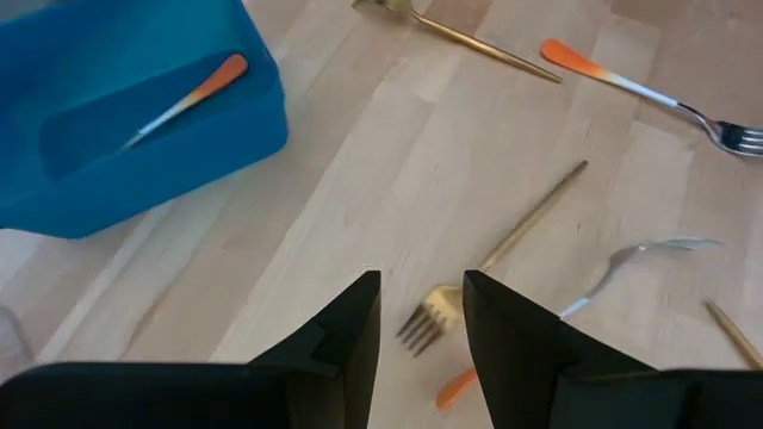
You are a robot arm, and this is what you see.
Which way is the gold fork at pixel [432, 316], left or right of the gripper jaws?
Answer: right
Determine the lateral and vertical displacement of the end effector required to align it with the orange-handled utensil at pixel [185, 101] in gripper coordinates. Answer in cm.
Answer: left 16.0 centimetres, up 4.0 centimetres
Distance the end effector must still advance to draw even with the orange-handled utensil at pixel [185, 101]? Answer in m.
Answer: roughly 0.201 metres
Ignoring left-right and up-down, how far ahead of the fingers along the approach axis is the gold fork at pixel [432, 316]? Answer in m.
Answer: roughly 0.106 metres
